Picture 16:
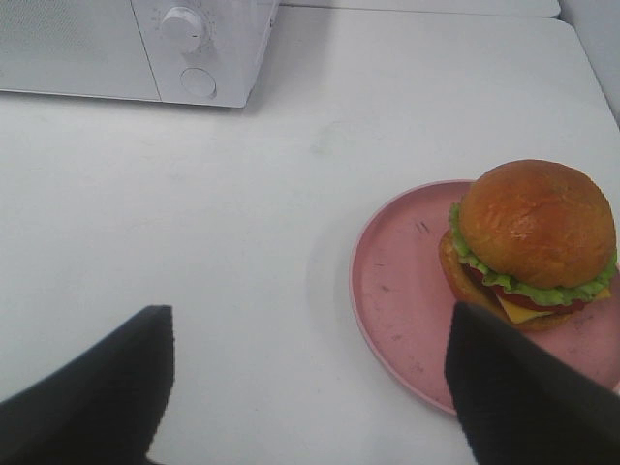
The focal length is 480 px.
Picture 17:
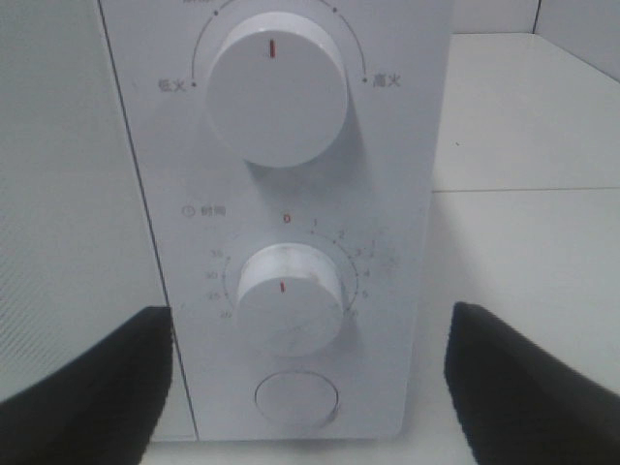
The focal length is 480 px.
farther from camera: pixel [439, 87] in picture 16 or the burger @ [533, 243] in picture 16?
I'd go with pixel [439, 87] in picture 16.
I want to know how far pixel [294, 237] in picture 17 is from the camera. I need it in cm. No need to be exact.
16 cm, roughly.
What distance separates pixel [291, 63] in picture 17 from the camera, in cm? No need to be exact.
Maybe 12 cm.
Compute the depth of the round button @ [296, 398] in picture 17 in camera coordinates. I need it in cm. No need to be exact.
Looks like 20 cm.
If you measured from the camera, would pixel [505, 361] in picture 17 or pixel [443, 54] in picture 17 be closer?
Pixel [505, 361] in picture 17, by the look of it.
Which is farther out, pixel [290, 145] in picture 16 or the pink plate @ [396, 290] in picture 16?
Pixel [290, 145] in picture 16 is farther.
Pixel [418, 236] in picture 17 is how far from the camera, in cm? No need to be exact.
I'd say 16 cm.
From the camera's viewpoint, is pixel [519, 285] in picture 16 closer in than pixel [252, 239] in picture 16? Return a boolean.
true
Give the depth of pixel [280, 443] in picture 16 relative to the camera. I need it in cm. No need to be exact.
Roughly 32 cm from the viewpoint.
